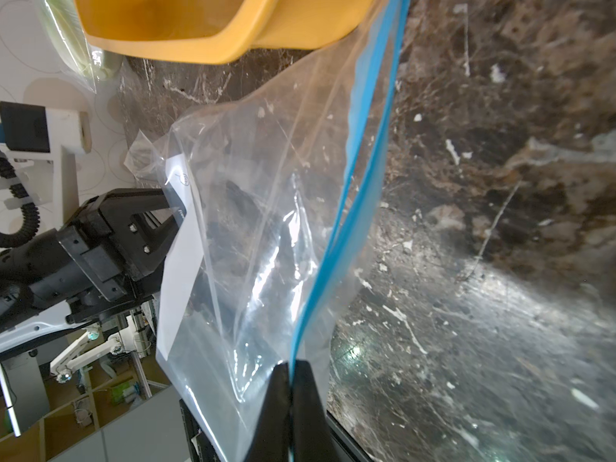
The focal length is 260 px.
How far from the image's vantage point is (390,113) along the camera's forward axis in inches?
5.01

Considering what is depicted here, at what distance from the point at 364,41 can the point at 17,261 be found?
290 millimetres

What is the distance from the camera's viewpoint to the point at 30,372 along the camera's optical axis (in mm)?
803

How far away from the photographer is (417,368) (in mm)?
154

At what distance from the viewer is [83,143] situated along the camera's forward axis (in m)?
0.20

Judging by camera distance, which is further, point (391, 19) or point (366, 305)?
point (366, 305)

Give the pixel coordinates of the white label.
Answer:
[183, 240]

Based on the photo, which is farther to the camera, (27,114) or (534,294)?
(27,114)

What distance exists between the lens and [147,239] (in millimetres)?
219

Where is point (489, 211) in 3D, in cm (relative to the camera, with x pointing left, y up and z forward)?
(-7.3, 0.8, 11.0)

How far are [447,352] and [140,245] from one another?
0.763 feet

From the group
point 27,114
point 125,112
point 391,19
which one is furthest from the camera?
point 125,112

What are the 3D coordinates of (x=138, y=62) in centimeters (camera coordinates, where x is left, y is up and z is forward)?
(25.3, 23.4, 36.6)

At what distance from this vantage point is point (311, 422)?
66 mm

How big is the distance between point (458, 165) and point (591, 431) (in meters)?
0.11

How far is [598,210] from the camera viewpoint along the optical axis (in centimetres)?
9.0

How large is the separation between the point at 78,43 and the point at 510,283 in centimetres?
53.0

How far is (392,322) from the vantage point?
6.22 inches
